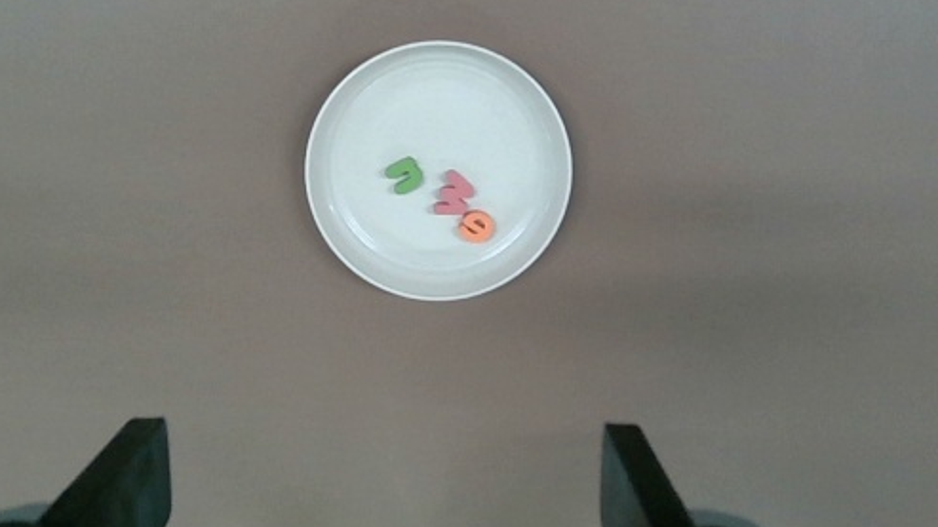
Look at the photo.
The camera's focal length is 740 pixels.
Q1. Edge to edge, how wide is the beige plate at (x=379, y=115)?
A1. It's about 20.0 cm across.

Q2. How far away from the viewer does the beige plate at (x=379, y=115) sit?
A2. I'd say 55.7 cm.

